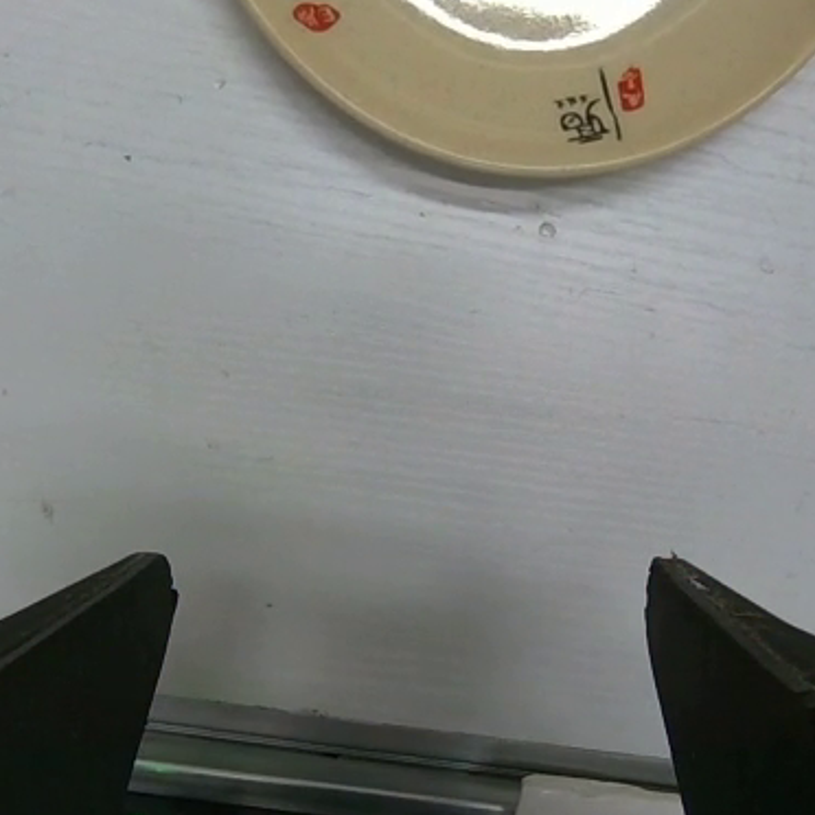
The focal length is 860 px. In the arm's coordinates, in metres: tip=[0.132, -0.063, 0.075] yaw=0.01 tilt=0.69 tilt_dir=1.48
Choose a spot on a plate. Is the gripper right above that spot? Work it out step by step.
Plate: pixel (511, 60)
Spot straight below the gripper: (394, 495)
Offset right in the picture: about 0.027 m
Offset up in the picture: about 0.100 m
Picture right, in the arm's axes = (cos(yaw), sin(yaw)) = (cos(0.01), sin(0.01)) = (1.000, 0.010)
Picture up, in the arm's axes = (-sin(yaw), cos(yaw)) = (-0.010, 1.000)
Move = offset right * picture right + offset up * picture up = 0.027 * (1.000, 0.010) + 0.100 * (-0.010, 1.000) = (0.026, 0.100) m
New position = tip + move = (0.132, -0.063) + (0.026, 0.100) = (0.158, 0.037) m
Distance to move = sqrt(0.026^2 + 0.100^2) = 0.103 m
Lined up (within 0.02 m)? 0.103 >= 0.02, so no
